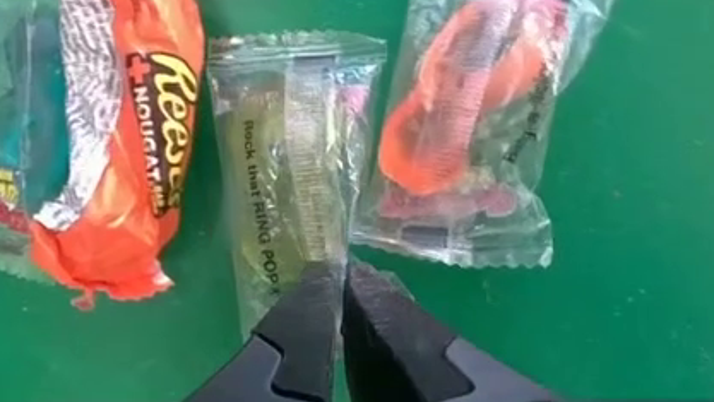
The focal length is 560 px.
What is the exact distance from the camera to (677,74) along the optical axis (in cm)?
11.5

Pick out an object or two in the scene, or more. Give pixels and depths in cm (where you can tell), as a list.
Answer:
- red sweet [487,100]: 11.0 cm
- orange packet [127,101]: 10.8 cm
- clear pale packet [290,153]

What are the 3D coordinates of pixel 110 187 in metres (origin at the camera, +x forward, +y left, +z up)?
(0.105, 0.048, 0.003)

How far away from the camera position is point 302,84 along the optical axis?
0.371 feet

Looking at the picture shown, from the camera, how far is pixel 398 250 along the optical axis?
0.116m

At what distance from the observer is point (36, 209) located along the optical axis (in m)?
0.113

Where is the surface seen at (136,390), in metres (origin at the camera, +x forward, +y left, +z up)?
(0.126, 0.052, -0.045)

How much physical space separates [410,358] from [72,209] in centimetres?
7.3

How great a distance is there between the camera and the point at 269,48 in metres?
0.119

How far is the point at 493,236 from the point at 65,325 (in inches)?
4.00

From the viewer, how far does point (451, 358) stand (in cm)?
7.0

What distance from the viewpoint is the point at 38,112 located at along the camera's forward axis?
0.120 metres

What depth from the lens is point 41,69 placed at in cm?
12.4

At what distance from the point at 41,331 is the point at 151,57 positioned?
0.074m

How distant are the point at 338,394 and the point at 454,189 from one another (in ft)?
0.164
